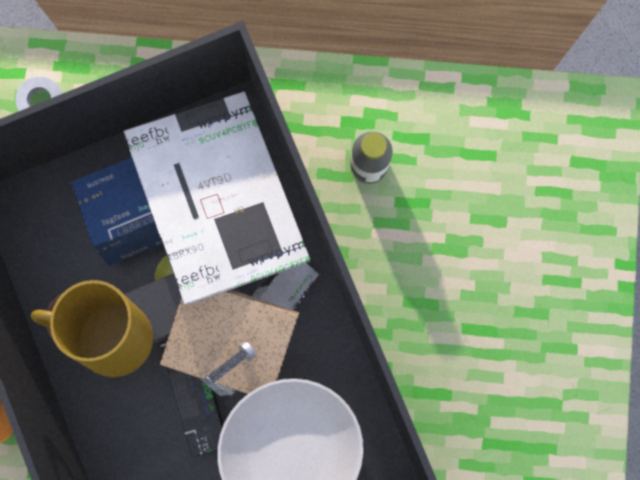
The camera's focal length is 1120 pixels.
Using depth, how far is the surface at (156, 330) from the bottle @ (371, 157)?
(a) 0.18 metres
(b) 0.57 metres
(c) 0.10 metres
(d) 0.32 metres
(d) 0.32 metres
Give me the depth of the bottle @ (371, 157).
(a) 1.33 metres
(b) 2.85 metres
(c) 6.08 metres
(a) 1.33 metres
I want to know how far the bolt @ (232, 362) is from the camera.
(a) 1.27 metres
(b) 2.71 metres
(a) 1.27 metres
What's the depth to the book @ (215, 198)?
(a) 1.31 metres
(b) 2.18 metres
(a) 1.31 metres
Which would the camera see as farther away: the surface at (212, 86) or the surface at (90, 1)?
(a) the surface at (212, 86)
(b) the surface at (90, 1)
(b) the surface at (90, 1)
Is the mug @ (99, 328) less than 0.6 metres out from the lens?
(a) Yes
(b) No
(b) No
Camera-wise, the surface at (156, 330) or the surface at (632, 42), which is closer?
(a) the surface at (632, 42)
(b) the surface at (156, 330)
(b) the surface at (156, 330)
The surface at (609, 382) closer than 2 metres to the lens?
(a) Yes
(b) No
(a) Yes
